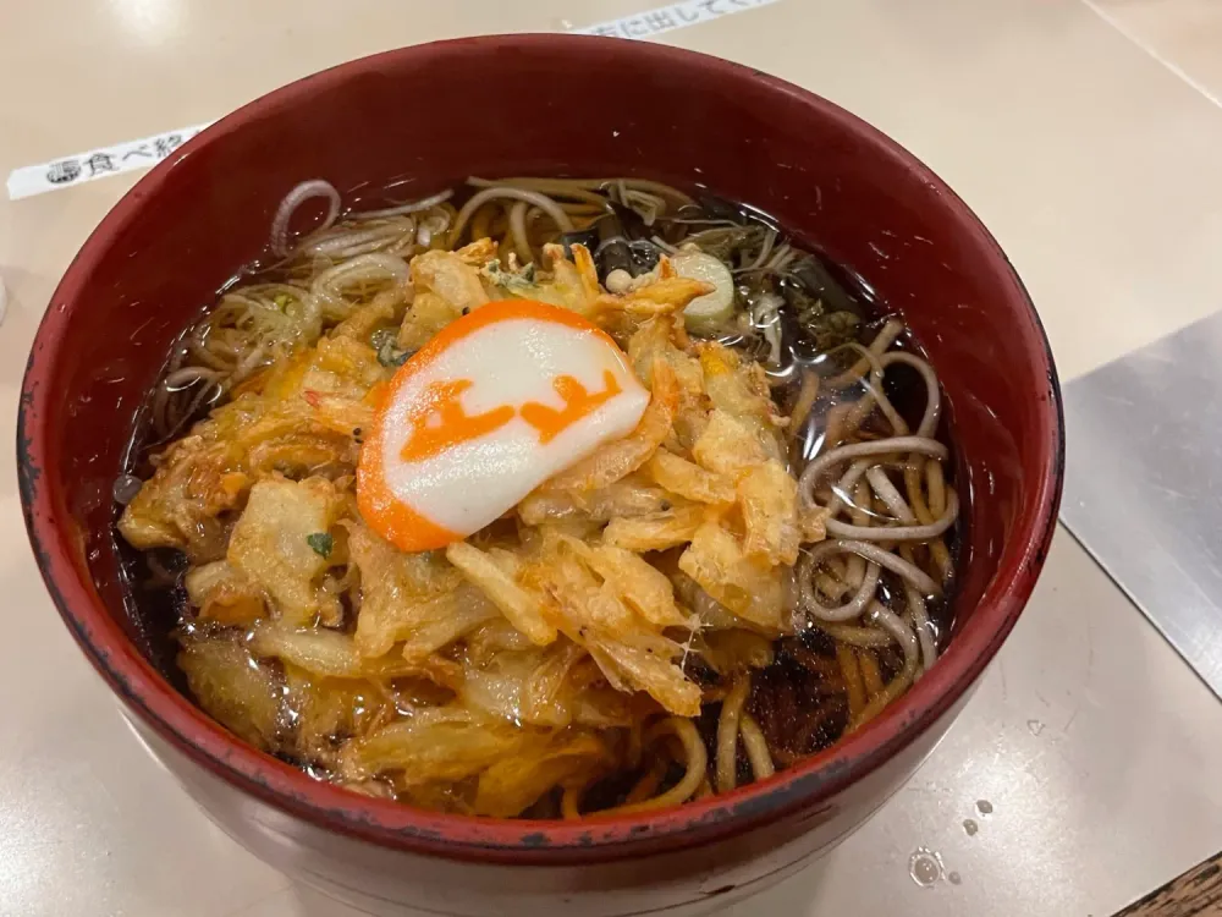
Where along the depth axis is the spot at pixel (1165,709), counting from the camera? Round it. Reply in plain English. -> Looks like 0.35m.
Where along the depth axis is the bowl rim at (464,827), counting from the camera? Round it. Reply in plain English. -> Looks like 0.24m.
Where along the depth axis is the spot at pixel (592,550), counting from the camera? Round it. Reply in plain English. -> Looks like 0.29m.
